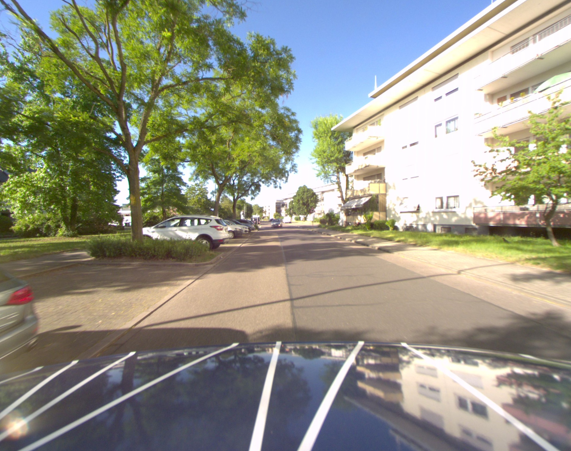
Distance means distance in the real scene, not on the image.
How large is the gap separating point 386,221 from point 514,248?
1300 cm

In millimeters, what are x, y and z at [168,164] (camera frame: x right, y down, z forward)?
(-4978, -2581, 10104)

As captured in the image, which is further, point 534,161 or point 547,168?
point 534,161

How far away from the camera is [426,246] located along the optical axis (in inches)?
465

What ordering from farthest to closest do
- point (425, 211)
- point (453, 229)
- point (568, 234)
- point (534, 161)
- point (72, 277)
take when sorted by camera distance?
1. point (425, 211)
2. point (453, 229)
3. point (568, 234)
4. point (534, 161)
5. point (72, 277)

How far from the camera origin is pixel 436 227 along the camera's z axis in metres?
19.0

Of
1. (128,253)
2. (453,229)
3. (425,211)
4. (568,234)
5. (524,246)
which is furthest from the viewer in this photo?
(425,211)

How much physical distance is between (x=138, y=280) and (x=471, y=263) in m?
10.4

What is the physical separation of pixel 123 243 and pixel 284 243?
29.9ft

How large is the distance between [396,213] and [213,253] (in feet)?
58.2

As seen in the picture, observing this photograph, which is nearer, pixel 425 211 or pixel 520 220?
pixel 520 220

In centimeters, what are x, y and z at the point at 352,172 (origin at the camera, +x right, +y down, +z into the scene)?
(730, -585, 2673)

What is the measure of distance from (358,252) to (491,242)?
19.9ft

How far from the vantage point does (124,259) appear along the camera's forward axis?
8257 millimetres

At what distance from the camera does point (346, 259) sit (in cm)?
952

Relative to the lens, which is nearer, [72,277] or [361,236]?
[72,277]

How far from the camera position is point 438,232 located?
16.7 m

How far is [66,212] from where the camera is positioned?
1675 centimetres

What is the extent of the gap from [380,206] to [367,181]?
14.8 ft

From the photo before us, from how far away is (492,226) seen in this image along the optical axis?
1436 centimetres

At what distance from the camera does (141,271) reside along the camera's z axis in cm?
771

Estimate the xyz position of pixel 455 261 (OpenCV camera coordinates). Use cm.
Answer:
(586, 122, 860)

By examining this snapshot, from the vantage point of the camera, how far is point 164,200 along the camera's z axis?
102 feet
